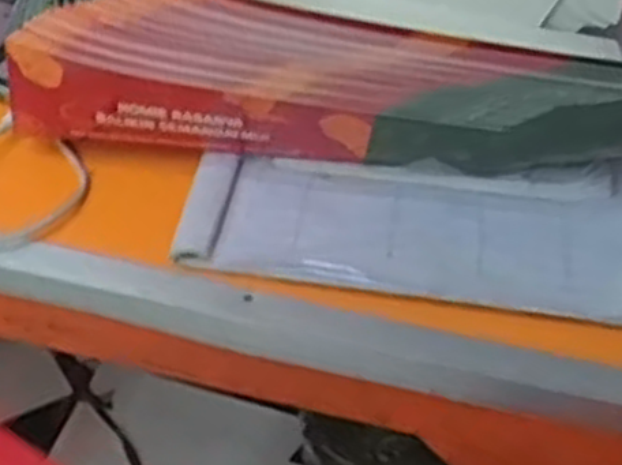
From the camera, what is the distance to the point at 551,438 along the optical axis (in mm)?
439

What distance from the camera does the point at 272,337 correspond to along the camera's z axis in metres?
0.441

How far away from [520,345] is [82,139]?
0.225 metres

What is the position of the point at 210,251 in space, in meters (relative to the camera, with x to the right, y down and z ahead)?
(-0.044, 0.008, 0.457)

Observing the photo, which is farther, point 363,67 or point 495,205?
point 495,205

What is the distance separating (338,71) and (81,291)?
0.147m

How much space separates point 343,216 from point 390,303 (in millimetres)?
54

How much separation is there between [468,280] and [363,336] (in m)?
0.053

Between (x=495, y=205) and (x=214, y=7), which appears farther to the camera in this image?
(x=495, y=205)

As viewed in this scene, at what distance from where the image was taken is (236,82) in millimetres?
442

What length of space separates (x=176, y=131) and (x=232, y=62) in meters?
0.056

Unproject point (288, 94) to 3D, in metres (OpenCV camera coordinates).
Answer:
(-0.010, -0.059, 0.443)

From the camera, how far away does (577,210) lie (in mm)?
491

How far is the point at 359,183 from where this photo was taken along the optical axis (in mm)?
499

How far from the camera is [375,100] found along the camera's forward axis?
0.441m

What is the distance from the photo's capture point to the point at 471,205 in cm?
49.2

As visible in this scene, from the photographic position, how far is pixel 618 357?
43.7cm

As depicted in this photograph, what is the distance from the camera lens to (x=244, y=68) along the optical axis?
1.436 ft

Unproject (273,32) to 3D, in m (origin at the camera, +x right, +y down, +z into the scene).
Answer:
(-0.015, -0.083, 0.426)

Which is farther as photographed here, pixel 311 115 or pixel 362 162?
pixel 362 162

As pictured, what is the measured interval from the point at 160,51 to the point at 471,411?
19.9 cm
